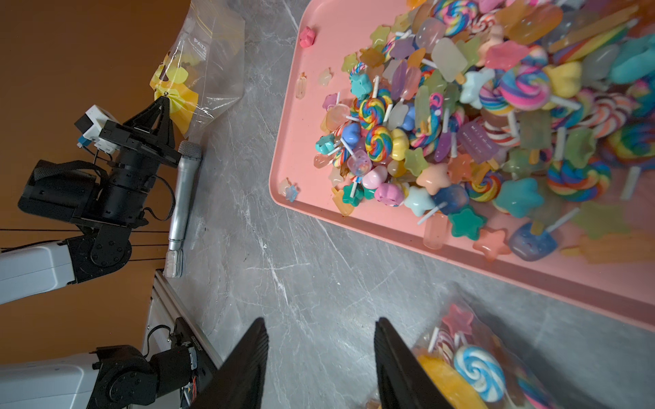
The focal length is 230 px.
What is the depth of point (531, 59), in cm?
14.0
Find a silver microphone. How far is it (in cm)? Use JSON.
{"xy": [189, 149], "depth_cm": 49.3}
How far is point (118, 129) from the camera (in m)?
0.344
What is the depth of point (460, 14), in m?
0.172
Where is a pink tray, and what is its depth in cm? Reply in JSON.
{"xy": [558, 280], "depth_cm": 14.2}
